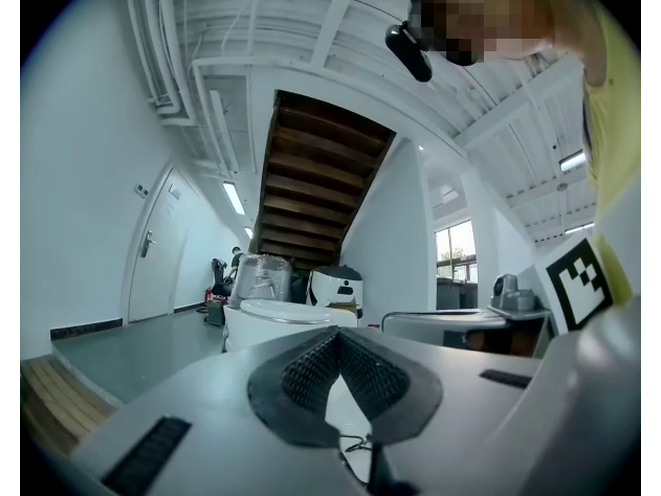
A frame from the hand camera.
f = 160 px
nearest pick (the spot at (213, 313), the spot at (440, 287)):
The spot at (440, 287).
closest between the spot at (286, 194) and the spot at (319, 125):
The spot at (319, 125).
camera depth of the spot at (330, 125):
1.4 metres.
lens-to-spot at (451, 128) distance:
1.3 metres.
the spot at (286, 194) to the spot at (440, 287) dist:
2.0 metres.
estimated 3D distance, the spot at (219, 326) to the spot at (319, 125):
3.1 metres.
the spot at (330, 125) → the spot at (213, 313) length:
3.1 metres.
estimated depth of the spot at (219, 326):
2.1 metres.
